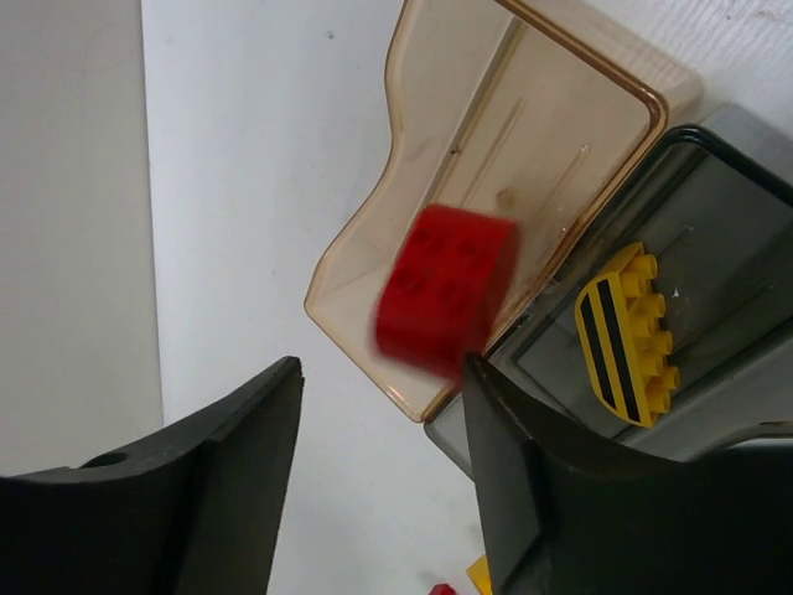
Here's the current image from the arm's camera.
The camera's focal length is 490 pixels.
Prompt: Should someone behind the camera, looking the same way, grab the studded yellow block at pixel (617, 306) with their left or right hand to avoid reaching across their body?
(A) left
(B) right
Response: B

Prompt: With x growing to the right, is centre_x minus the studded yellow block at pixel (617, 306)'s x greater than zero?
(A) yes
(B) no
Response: B

